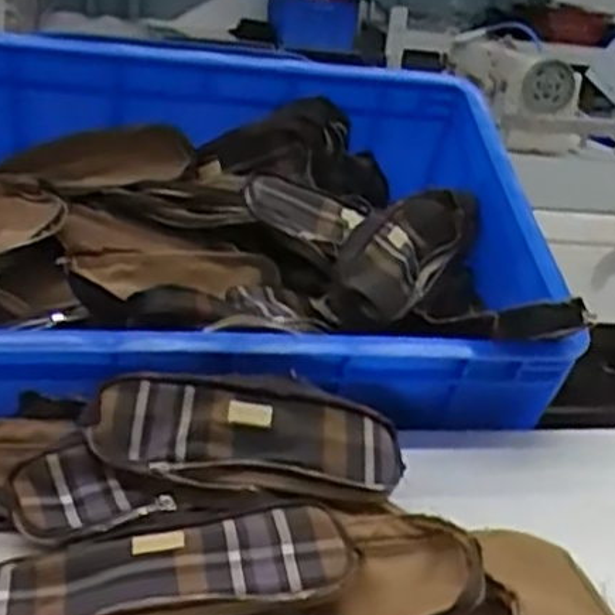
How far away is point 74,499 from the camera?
19.69 inches

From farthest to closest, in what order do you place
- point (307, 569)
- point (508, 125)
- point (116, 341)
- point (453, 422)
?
point (508, 125)
point (453, 422)
point (116, 341)
point (307, 569)

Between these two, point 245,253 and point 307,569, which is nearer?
point 307,569

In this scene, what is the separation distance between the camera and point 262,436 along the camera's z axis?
1.741ft

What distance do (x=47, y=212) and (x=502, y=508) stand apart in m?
0.445

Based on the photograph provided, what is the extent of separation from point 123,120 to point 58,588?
0.533 metres

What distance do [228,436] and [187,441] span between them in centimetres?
2.3

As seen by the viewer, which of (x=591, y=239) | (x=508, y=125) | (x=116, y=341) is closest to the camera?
(x=116, y=341)

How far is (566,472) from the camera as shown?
63.5cm

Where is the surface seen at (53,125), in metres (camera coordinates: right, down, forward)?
(-0.235, -0.168, 0.864)

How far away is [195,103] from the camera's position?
33.44 inches

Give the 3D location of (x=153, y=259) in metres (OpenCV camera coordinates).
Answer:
(-0.117, -0.036, 0.705)

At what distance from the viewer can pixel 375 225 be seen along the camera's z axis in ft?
2.481

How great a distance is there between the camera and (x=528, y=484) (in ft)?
2.036

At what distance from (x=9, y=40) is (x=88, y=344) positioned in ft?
1.057

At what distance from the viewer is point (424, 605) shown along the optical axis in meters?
0.444

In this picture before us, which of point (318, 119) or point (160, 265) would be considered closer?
point (160, 265)

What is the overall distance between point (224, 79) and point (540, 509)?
46.5 centimetres

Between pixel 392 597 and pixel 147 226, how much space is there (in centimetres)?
43.1

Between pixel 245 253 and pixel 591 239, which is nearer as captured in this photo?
pixel 245 253

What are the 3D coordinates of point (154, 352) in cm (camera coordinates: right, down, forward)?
(-9.9, 2.9, 59.9)

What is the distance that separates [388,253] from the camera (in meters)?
0.736

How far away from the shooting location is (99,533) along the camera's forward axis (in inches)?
18.67
